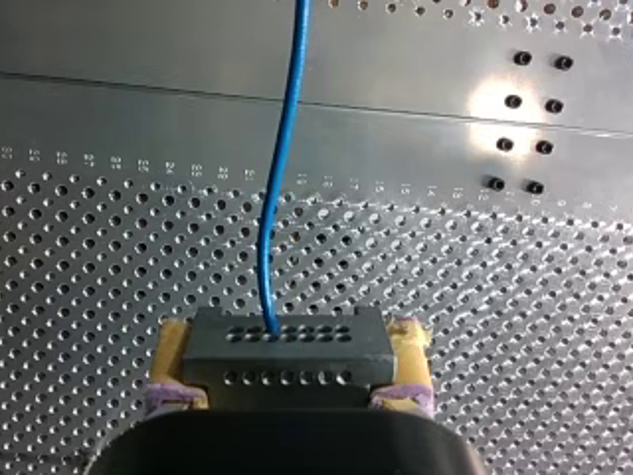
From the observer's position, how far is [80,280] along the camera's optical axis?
1.520 ft

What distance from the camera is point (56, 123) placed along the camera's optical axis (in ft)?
1.405

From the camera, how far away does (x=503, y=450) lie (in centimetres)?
53.3

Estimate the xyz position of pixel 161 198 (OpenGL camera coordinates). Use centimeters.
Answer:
(-11.8, 2.9, -44.9)

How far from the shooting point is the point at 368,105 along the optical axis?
44.0 centimetres

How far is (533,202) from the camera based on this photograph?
0.468 meters

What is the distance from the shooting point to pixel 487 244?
0.476 meters

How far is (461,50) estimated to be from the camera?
1.421ft

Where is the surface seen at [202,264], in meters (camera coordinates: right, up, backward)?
(-0.090, -0.021, -0.468)

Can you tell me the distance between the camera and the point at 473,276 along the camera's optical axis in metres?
0.483

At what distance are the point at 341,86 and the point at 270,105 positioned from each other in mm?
53

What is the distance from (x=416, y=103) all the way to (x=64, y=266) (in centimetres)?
29.7

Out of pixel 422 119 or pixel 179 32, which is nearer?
pixel 179 32

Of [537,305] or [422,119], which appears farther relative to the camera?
[537,305]

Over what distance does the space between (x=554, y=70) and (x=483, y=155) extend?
0.075 meters

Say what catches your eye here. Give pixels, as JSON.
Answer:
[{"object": "dark grey connector block", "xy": [281, 343]}, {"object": "blue cable", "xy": [279, 177]}]

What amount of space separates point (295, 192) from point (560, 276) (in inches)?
8.76

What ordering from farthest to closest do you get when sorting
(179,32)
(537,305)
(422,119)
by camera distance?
(537,305) > (422,119) > (179,32)
